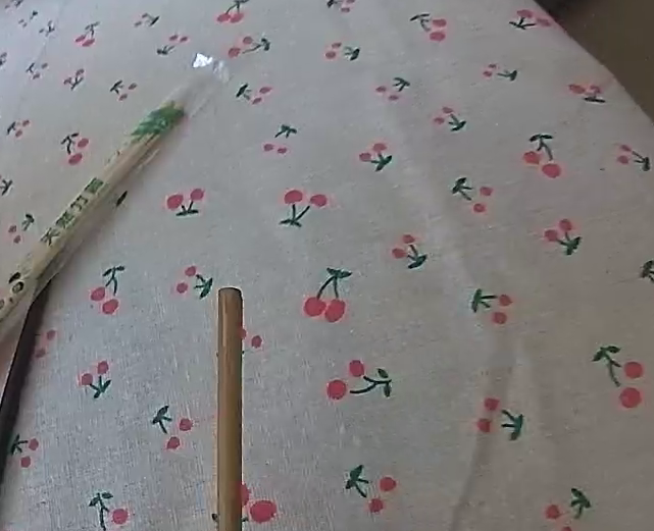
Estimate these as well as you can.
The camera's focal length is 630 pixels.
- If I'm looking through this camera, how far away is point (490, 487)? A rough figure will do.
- 0.15 m
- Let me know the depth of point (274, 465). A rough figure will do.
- 0.16 m
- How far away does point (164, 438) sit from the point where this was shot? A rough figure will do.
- 0.17 m
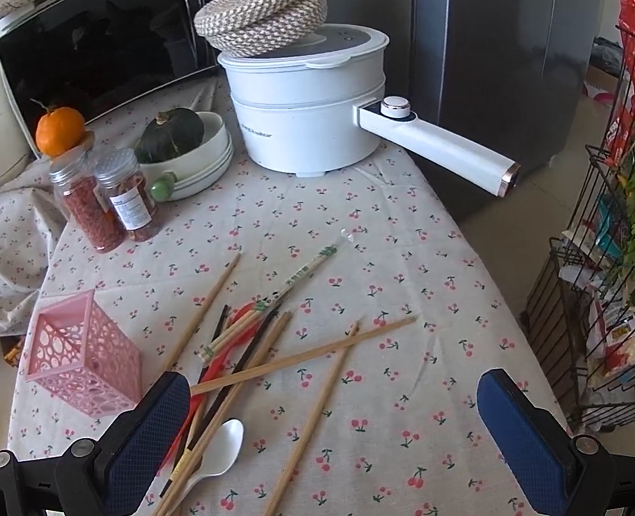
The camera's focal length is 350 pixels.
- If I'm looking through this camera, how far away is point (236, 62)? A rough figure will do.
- 0.37 m
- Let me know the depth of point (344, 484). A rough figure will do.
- 0.22 m
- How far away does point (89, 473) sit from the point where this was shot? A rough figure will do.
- 0.05 m
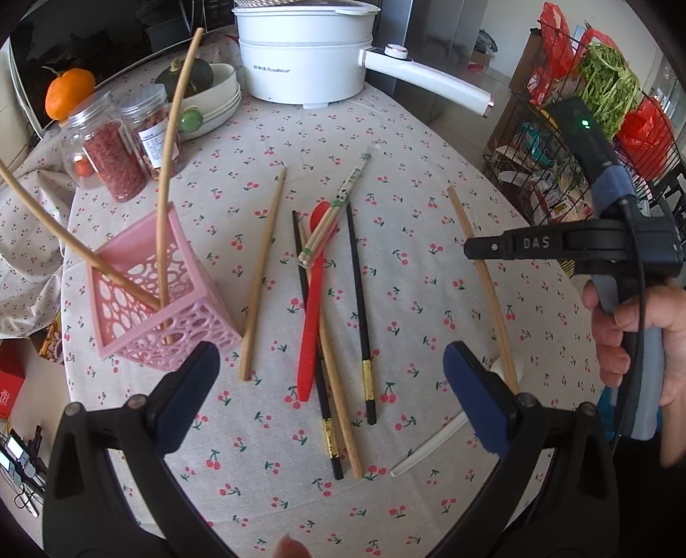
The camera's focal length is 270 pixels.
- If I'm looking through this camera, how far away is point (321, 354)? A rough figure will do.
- 0.20 m
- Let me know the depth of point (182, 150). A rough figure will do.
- 0.27 m
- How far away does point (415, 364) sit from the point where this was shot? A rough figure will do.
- 0.21 m
